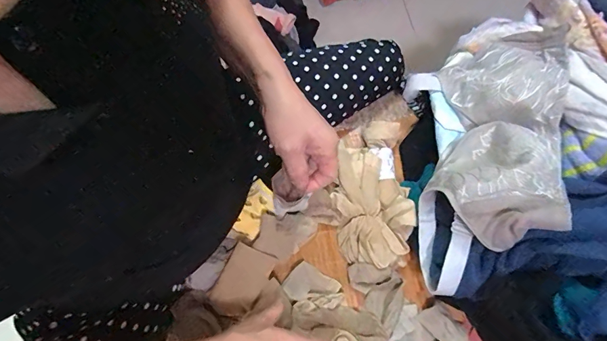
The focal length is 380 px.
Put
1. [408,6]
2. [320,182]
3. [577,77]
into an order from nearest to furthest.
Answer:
1. [320,182]
2. [577,77]
3. [408,6]

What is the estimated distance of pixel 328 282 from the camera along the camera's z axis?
22.45 inches

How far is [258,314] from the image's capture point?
0.47m

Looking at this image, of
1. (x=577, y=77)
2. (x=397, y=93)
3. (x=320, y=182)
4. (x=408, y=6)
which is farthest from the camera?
(x=408, y=6)

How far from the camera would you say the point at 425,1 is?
4.225 ft

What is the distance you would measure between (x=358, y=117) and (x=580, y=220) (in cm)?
35.9

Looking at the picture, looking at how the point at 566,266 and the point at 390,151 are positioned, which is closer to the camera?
the point at 566,266

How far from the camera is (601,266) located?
412 mm

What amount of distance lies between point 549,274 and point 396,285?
0.654 feet

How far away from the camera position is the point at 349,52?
60.1cm

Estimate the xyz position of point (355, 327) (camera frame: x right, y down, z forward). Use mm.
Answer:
(75, 227, 543)

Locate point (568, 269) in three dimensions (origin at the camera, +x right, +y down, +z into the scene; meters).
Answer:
(0.301, 0.113, 0.428)

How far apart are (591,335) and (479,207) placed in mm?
180

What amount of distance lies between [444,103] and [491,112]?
7.6cm

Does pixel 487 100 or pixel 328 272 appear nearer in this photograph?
pixel 487 100

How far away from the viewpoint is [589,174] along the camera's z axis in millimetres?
475

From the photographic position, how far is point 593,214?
404 mm

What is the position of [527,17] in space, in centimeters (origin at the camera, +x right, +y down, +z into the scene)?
(39.0, -26.7, 65.4)

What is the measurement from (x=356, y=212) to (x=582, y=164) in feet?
0.99

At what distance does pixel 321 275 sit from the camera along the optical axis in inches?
22.65

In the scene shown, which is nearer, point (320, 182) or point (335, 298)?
point (320, 182)

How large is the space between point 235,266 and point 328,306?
0.15 metres

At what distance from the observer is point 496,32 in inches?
25.33
